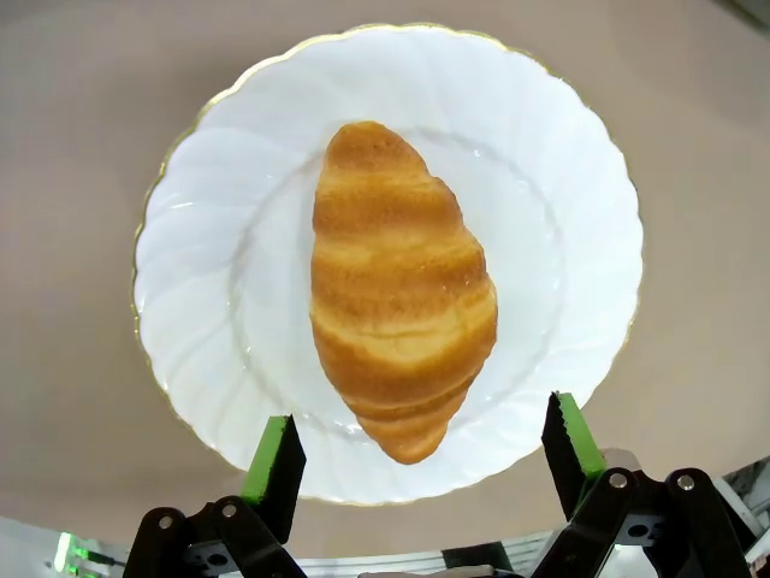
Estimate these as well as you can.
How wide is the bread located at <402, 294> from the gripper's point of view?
6.6 cm.

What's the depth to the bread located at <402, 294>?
13.3 cm.

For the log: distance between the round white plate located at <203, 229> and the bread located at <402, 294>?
7.6 cm.

